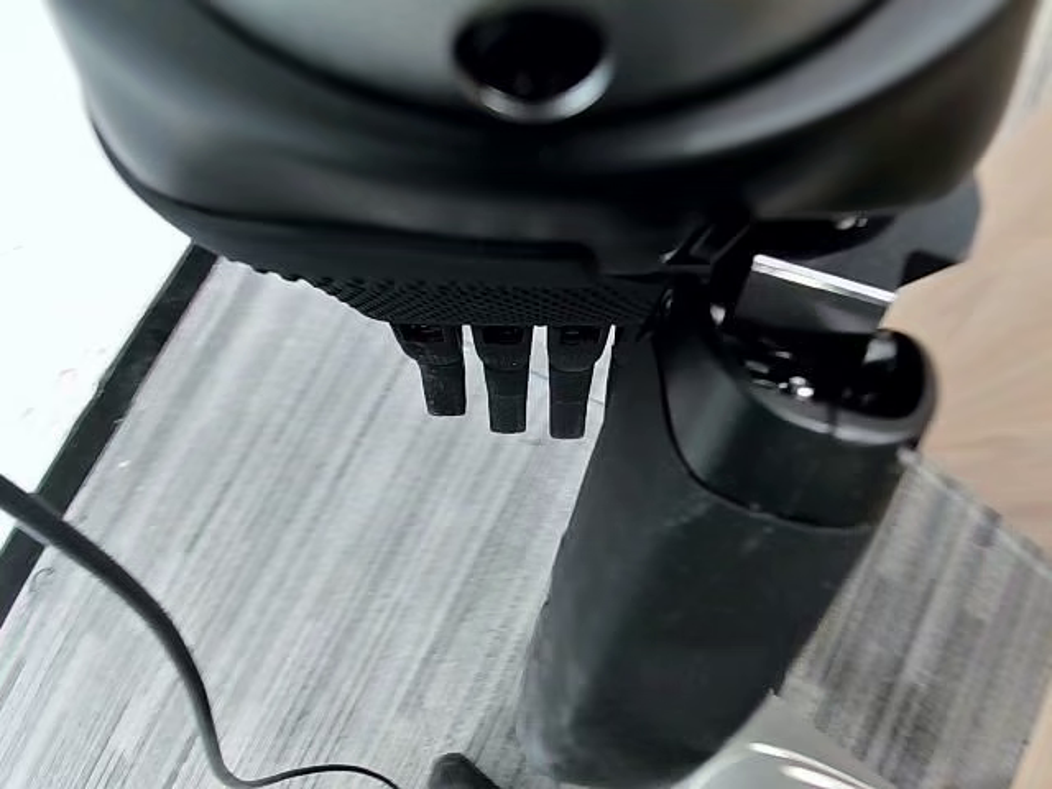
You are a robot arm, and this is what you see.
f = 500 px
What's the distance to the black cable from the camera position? roughly 5.9 inches
